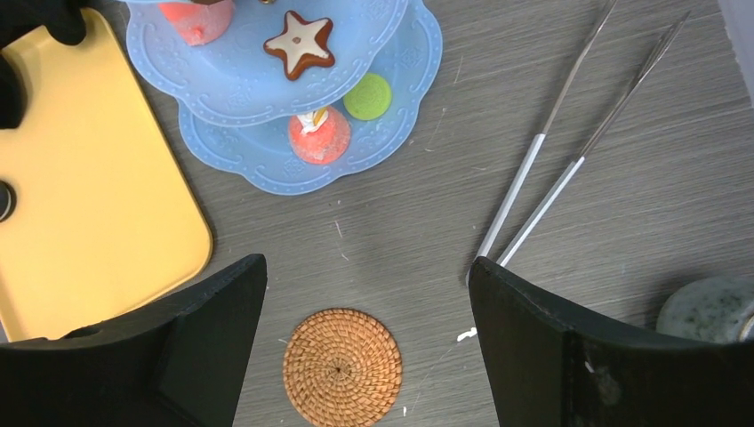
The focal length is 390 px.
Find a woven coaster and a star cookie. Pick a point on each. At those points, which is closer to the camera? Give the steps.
Woven coaster: at (341, 360), depth ≈ 33.9 cm
Star cookie: at (297, 46), depth ≈ 25.5 cm
Depths: 25.5 < 33.9
Closer: star cookie
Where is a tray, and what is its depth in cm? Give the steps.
Position in the image: (223, 76)
Opposite edges: (133, 63), (370, 63)
Apparent span = 370 - 133 = 237 px
Actual span ≈ 16.2 cm
Distance = focal length * actual span / apparent span = 390 * 16.2 / 237 = 26.7 cm
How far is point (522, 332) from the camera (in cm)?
9.8
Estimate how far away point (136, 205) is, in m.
0.373
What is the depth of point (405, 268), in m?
0.346
